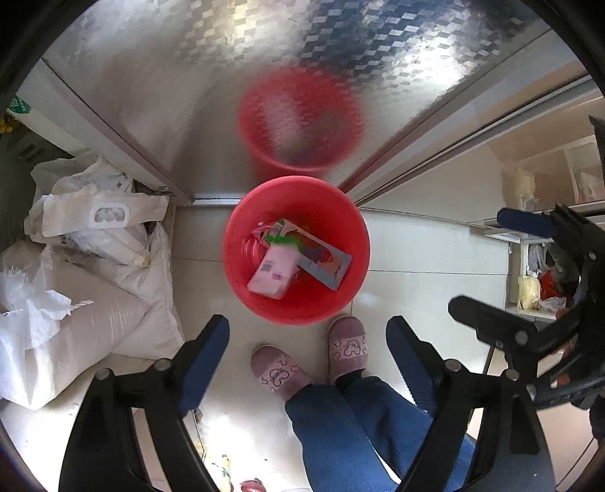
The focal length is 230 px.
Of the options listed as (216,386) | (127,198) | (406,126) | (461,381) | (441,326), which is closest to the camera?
(461,381)

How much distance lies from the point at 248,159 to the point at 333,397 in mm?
477

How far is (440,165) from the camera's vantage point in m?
0.231

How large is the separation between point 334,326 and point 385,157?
406 mm

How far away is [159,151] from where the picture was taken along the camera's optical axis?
217 millimetres

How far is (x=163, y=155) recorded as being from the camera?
229 millimetres

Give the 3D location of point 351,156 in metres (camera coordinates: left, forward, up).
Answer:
(-0.055, 0.257, 0.118)

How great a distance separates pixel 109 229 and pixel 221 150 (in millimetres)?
210

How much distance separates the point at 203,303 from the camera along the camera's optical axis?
0.480 m

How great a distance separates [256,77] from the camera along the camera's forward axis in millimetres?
126

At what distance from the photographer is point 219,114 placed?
16.9cm

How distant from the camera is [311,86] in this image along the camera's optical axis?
13.7 centimetres

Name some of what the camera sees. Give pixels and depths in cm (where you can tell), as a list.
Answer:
- metal panel (170, 95): 12.7 cm
- flat card (327, 265)

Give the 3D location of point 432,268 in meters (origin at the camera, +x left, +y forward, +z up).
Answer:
(-0.368, 0.602, -0.039)

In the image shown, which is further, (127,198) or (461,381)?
(127,198)

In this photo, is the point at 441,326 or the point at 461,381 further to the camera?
the point at 441,326

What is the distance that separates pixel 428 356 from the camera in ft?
0.240

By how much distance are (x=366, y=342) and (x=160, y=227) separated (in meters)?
0.550
